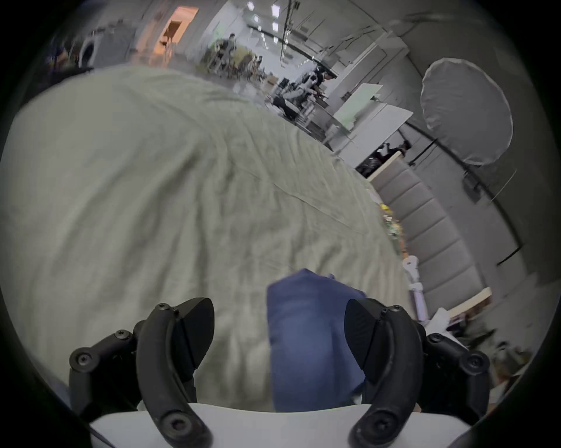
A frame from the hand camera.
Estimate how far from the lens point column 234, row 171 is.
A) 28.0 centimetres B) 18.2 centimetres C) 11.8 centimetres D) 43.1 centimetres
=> A
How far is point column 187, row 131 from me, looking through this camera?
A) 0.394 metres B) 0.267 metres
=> B
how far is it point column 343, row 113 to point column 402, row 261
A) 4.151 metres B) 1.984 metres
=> A
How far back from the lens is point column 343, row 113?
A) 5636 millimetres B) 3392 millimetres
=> B
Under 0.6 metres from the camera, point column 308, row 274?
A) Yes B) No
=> A
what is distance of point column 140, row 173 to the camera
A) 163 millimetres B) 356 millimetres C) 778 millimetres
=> A
